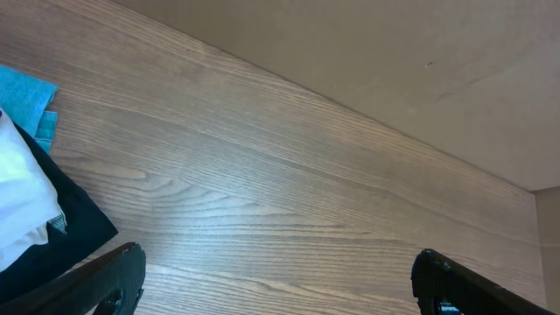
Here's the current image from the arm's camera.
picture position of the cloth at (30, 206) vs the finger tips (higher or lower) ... higher
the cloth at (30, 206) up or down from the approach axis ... down
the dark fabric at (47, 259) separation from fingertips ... 36.9 cm
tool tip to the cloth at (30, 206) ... 31.0 cm
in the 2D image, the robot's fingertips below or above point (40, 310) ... above
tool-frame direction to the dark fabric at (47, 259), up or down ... down
